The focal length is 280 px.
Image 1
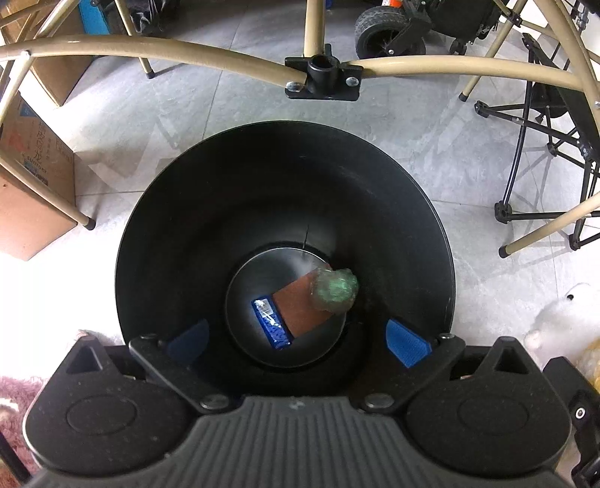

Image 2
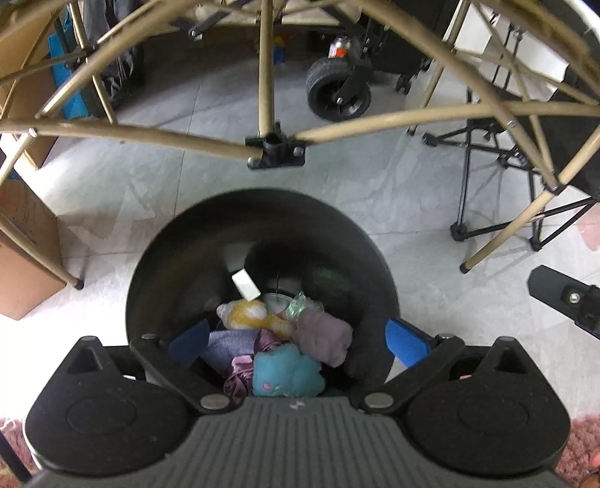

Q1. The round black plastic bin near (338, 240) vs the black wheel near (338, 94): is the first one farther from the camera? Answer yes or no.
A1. no

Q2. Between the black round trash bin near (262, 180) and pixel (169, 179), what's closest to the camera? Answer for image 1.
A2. pixel (169, 179)

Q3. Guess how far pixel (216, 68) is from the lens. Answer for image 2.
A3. 811mm

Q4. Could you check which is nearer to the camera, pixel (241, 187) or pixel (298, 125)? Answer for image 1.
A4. pixel (298, 125)

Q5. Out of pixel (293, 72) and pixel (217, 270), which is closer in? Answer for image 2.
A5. pixel (217, 270)

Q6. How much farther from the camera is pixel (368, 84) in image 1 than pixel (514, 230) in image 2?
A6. 182mm

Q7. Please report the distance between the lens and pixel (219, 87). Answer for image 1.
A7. 542mm

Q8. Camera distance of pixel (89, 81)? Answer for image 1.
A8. 566mm

